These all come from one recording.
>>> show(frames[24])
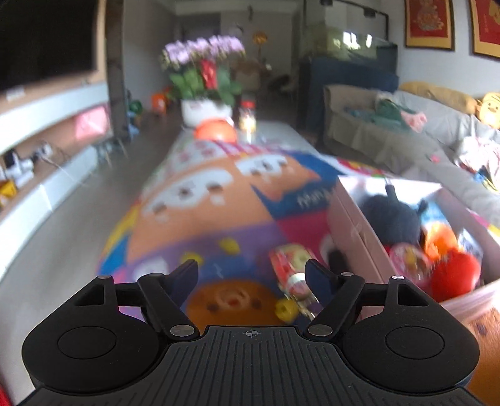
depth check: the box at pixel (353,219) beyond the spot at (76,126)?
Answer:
No.
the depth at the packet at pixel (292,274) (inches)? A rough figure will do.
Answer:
8in.
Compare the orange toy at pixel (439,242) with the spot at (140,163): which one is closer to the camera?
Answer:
The orange toy at pixel (439,242).
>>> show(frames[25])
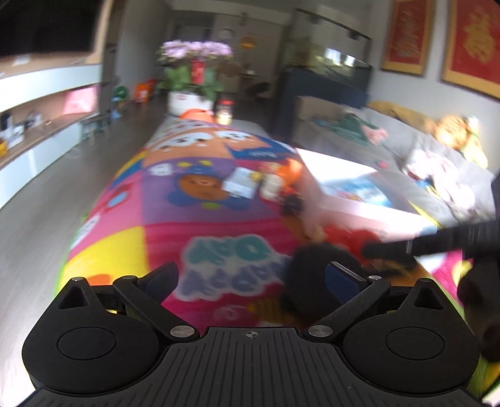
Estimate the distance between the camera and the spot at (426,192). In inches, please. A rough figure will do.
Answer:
36in.
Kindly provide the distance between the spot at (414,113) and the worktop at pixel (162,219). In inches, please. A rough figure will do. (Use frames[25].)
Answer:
76in.
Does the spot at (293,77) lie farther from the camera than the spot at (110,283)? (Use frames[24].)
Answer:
Yes.
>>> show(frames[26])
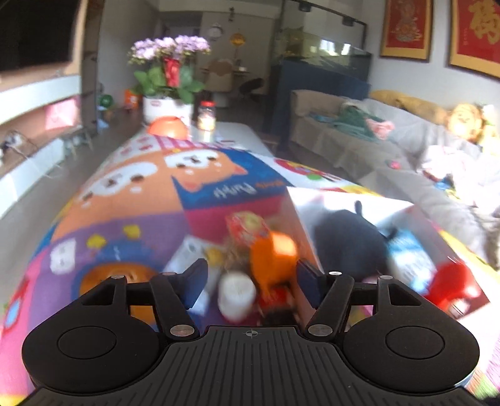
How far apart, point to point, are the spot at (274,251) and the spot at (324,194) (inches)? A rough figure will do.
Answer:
5in.
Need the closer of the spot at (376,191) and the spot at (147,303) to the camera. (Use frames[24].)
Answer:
The spot at (147,303).
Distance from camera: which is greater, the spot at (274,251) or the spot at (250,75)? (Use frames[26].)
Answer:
The spot at (250,75).
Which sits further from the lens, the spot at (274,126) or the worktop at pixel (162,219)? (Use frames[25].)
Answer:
The spot at (274,126).
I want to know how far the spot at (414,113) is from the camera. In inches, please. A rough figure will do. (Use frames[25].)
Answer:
55in.
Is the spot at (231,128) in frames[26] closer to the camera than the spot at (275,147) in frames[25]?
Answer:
No.
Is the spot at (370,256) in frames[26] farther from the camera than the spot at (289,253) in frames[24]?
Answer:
No.
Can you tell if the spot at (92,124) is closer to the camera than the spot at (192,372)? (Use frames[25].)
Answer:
No.
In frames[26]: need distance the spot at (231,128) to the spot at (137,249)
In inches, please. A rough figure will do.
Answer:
44in.
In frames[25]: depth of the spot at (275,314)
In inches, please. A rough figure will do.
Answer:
8in.
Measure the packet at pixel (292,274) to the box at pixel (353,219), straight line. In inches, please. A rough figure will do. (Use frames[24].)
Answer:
3in.
